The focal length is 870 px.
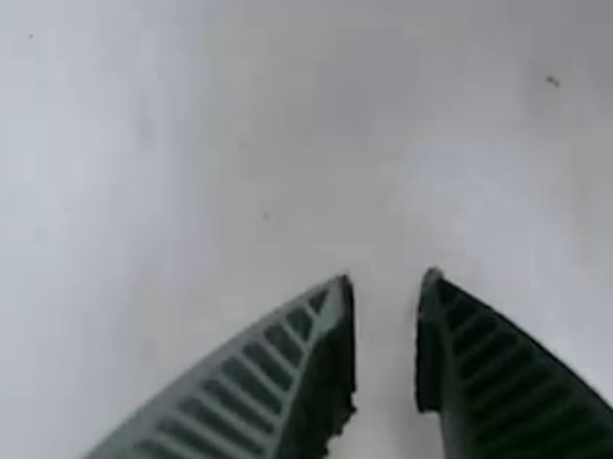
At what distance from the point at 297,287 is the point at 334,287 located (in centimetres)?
2.6

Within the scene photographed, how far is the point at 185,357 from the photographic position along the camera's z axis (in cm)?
16.8

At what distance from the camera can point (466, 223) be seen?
13.7 cm

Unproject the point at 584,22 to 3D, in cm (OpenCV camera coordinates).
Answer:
(4.2, -3.1, 12.7)

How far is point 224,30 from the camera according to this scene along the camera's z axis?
163 mm

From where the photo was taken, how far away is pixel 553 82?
12.9 cm

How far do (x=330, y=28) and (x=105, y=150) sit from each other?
0.055 m

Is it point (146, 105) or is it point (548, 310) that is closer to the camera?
point (548, 310)

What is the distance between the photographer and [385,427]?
145mm

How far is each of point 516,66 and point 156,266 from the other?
7.9cm

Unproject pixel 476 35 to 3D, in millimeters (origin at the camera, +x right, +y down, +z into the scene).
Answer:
(27, -31, 136)

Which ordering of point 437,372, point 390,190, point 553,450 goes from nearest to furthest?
1. point 553,450
2. point 437,372
3. point 390,190

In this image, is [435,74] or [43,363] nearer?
[435,74]

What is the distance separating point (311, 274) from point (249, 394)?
0.158 feet

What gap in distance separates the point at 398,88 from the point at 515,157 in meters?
0.024

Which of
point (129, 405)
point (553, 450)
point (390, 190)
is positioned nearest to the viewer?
point (553, 450)

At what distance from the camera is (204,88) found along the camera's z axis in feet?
0.544

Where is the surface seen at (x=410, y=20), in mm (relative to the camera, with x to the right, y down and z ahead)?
(17, -35, 142)

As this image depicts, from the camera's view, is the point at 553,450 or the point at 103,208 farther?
the point at 103,208

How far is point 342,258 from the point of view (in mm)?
150

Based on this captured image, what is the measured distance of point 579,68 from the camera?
5.01 inches

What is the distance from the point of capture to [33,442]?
0.620 ft

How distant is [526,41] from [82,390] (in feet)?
0.362
